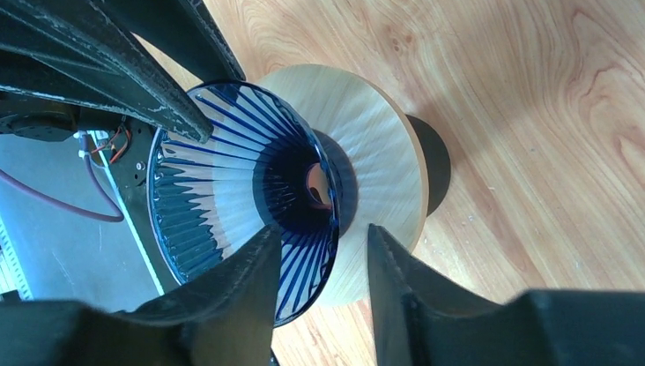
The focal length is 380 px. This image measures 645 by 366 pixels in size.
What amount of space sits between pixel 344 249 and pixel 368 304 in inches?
7.19

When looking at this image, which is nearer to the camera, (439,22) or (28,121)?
(439,22)

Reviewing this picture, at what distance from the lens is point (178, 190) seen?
0.17m

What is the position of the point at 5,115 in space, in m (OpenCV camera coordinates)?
(-0.278, -0.059, 0.330)

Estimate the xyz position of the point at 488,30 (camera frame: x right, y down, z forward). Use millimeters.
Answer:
(117, -107, 265)

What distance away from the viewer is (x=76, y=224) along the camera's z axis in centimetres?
56.0

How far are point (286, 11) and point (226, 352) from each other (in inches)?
13.17

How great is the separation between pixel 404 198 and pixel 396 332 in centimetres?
8.7

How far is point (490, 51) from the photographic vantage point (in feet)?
0.87

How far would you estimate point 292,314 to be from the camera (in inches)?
5.42

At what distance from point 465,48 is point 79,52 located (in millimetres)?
249

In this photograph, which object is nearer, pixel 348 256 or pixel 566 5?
pixel 348 256

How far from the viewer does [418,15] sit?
287mm

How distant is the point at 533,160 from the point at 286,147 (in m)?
0.18

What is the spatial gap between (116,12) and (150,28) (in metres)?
0.01

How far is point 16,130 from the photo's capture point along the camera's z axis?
13.82 inches

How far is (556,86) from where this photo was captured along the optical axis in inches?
9.81

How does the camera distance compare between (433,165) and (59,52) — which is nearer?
(59,52)

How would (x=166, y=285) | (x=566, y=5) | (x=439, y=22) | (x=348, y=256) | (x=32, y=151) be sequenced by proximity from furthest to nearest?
(x=32, y=151)
(x=166, y=285)
(x=439, y=22)
(x=566, y=5)
(x=348, y=256)

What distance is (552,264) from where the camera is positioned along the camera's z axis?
0.861 feet

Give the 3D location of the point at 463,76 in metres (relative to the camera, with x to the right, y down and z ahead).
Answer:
(0.104, -0.078, 0.277)

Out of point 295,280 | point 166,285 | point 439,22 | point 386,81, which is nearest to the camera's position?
point 295,280

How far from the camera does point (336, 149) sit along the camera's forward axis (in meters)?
0.17
